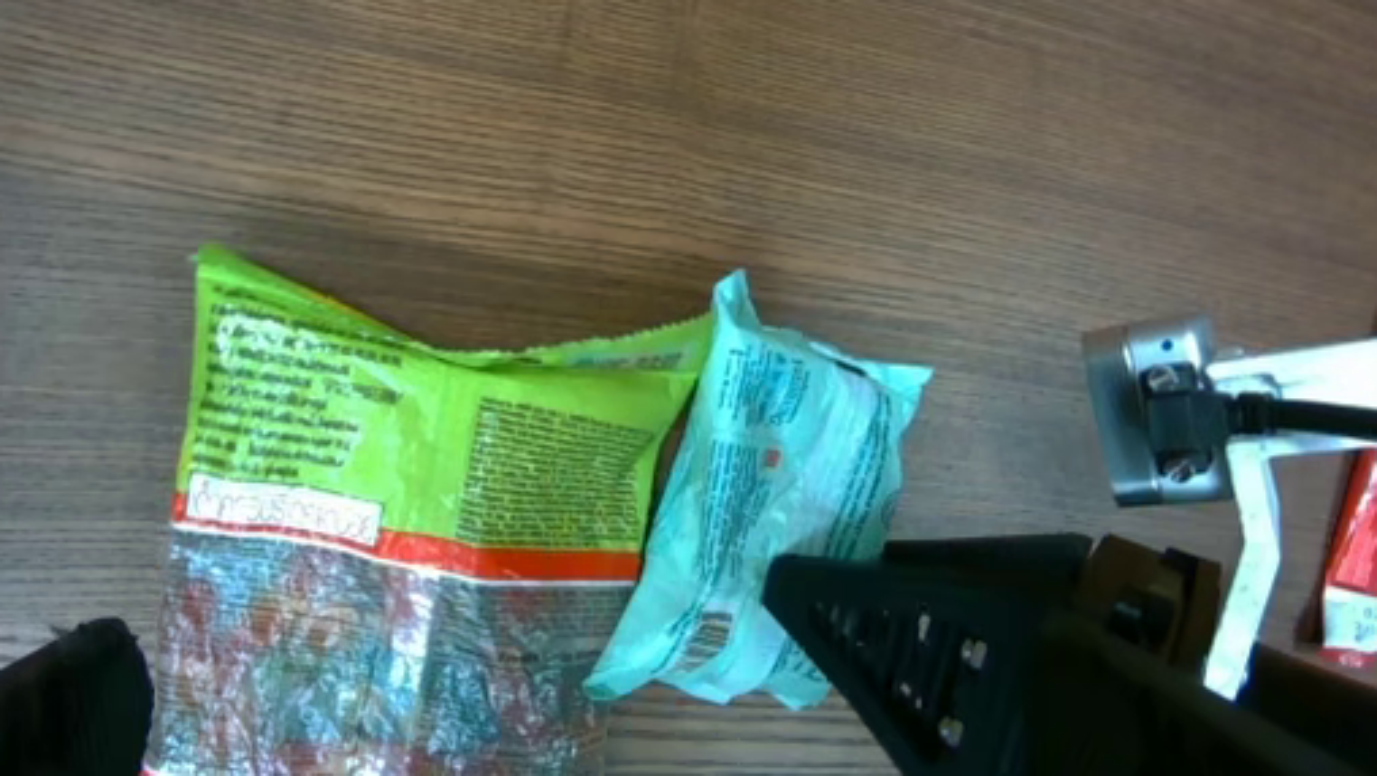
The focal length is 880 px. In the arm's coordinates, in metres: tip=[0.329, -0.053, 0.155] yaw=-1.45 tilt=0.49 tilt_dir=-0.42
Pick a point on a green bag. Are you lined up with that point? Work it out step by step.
Green bag: pixel (399, 541)
Going straight down, the gripper lands at: (445, 465)
Gap right in the image ≈ -0.012 m
Gap up in the image ≈ -0.021 m
Image right, in the arm's axes = (cos(yaw), sin(yaw)) = (cos(-1.45), sin(-1.45)) = (0.121, -0.993)
Image up, in the arm's axes = (-sin(yaw), cos(yaw)) = (0.993, 0.121)
Move = gap right × image right + gap up × image up = -0.012 × (0.121, -0.993) + (-0.021) × (0.993, 0.121) = (-0.022, 0.009) m
New position = tip + move = (0.329, -0.053) + (-0.022, 0.009) = (0.307, -0.044) m
Length of the move = √((-0.022)² + 0.009²) = 0.024 m
Lined up (within 0.02 m)? 0.024 ≥ 0.02, so no
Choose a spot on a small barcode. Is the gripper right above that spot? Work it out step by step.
Small barcode: pixel (711, 647)
Going straight down, the gripper lands at: (445, 465)
Gap right in the image ≈ 0.073 m
Gap up in the image ≈ -0.053 m
Image right, in the arm's axes = (cos(yaw), sin(yaw)) = (cos(-1.45), sin(-1.45)) = (0.121, -0.993)
Image up, in the arm's axes = (-sin(yaw), cos(yaw)) = (0.993, 0.121)
Move = gap right × image right + gap up × image up = 0.073 × (0.121, -0.993) + (-0.053) × (0.993, 0.121) = (-0.044, -0.079) m
New position = tip + move = (0.329, -0.053) + (-0.044, -0.079) = (0.285, -0.132) m
Length of the move = √((-0.044)² + (-0.079)²) = 0.090 m
Lined up (within 0.02 m)? 0.090 ≥ 0.02, so no
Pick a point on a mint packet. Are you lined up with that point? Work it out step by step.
Mint packet: pixel (787, 487)
Going straight down, the gripper lands at: (445, 465)
Gap right in the image ≈ 0.097 m
Gap up in the image ≈ -0.009 m
Image right, in the arm's axes = (cos(yaw), sin(yaw)) = (cos(-1.45), sin(-1.45)) = (0.121, -0.993)
Image up, in the arm's axes = (-sin(yaw), cos(yaw)) = (0.993, 0.121)
Move = gap right × image right + gap up × image up = 0.097 × (0.121, -0.993) + (-0.009) × (0.993, 0.121) = (0.003, -0.097) m
New position = tip + move = (0.329, -0.053) + (0.003, -0.097) = (0.332, -0.150) m
Length of the move = √(0.003² + (-0.097)²) = 0.097 m
Lined up (within 0.02 m)? 0.097 ≥ 0.02, so no
